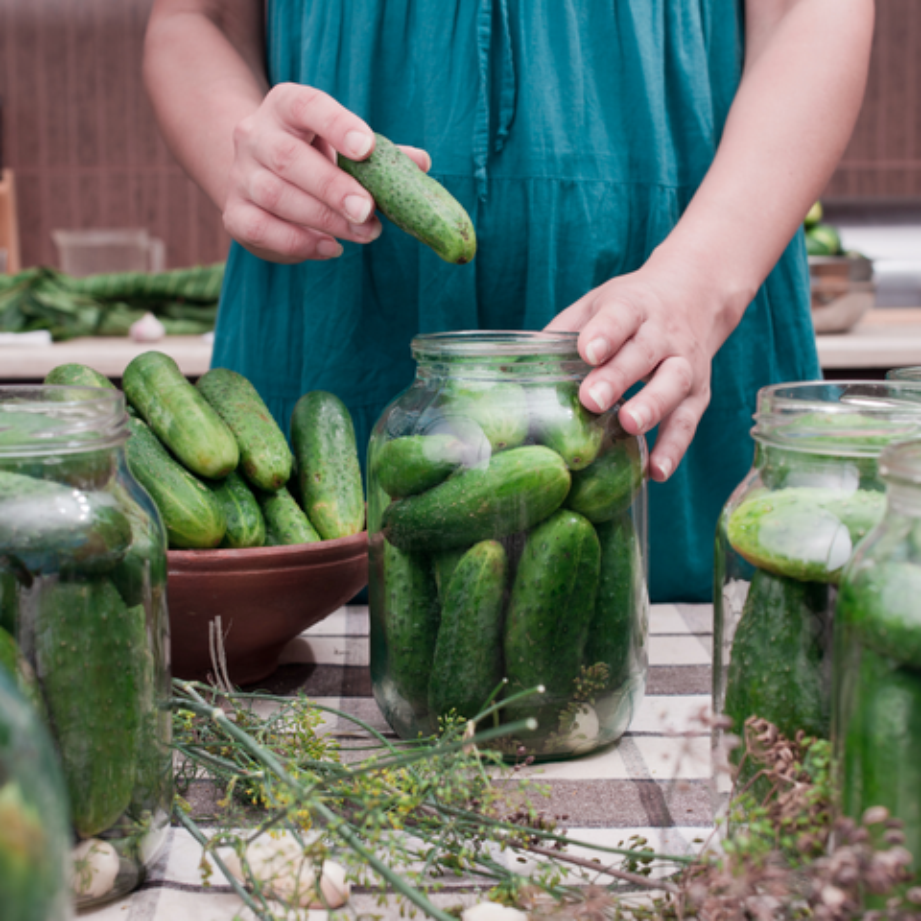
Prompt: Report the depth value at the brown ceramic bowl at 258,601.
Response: 79 centimeters

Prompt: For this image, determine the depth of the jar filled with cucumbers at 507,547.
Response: 71 centimeters

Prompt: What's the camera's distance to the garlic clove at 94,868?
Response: 60 centimeters

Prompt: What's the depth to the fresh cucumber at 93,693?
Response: 59 centimeters

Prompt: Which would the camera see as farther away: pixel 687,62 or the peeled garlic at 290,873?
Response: pixel 687,62

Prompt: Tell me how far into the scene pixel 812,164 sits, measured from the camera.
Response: 98 centimeters

